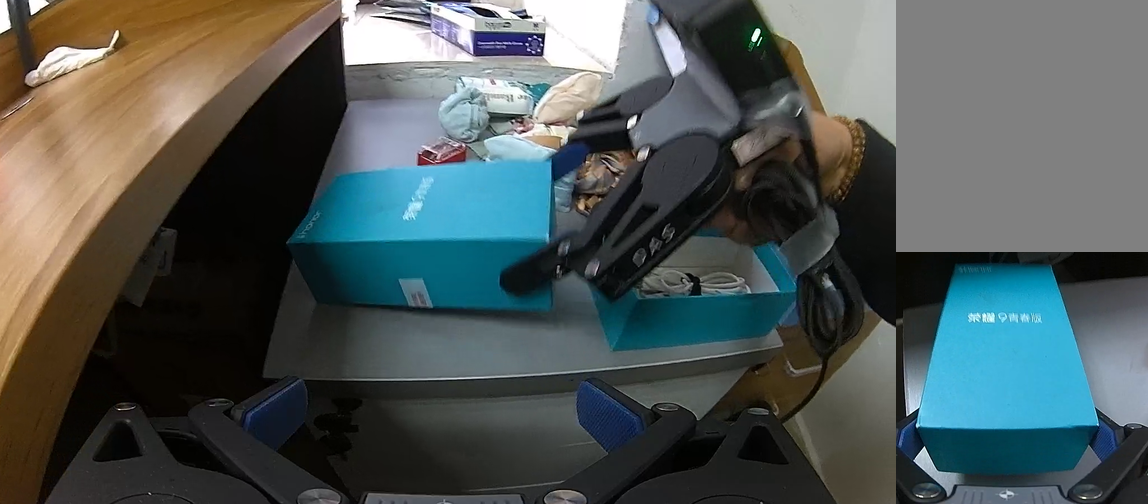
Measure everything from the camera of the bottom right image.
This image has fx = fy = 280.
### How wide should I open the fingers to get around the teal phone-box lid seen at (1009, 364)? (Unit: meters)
0.075m

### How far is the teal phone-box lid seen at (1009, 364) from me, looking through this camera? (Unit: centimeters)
13.1cm

